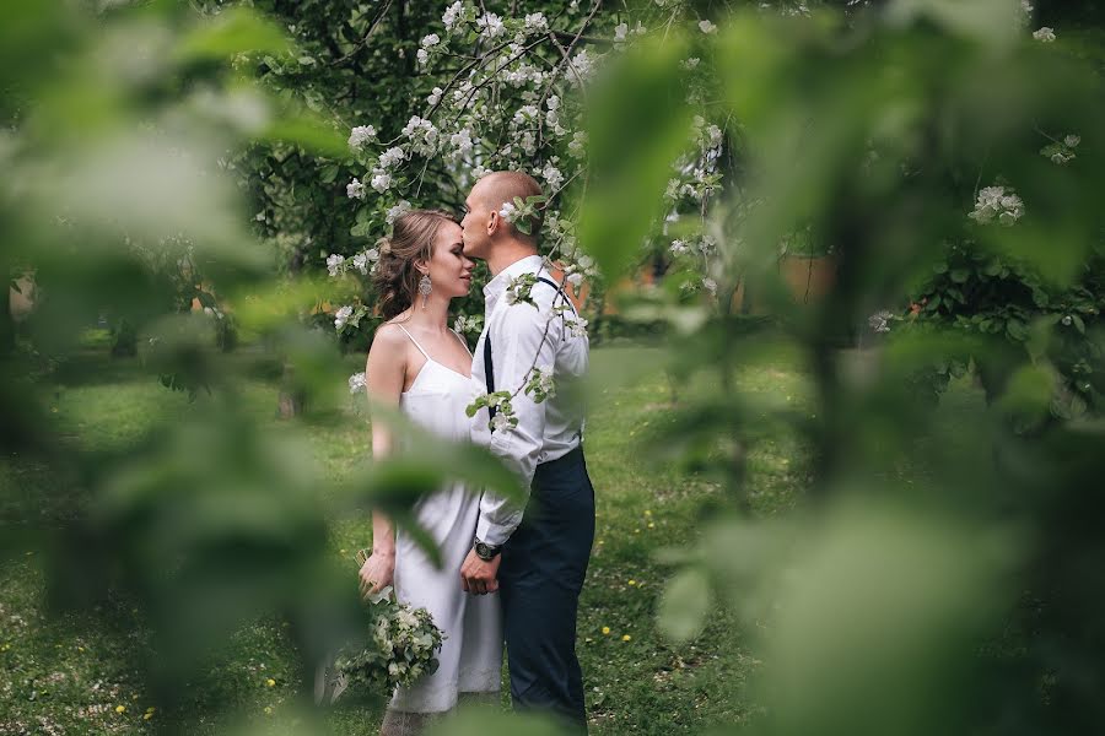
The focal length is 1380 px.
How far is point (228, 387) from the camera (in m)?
1.585
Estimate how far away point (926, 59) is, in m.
1.533
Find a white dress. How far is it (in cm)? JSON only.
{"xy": [453, 542], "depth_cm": 355.6}
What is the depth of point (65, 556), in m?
1.555
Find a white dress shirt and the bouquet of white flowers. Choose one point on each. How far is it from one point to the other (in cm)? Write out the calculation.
White dress shirt: pixel (513, 373), depth ≈ 339.9 cm
Bouquet of white flowers: pixel (392, 645), depth ≈ 331.1 cm
Difference in the image plane ≈ 71.6 cm
Depth difference = 339.9 - 331.1 = 8.8 cm
Total distance = √(difference in the image plane² + depth difference²) = √(71.6² + 8.8²) = 72.1 cm
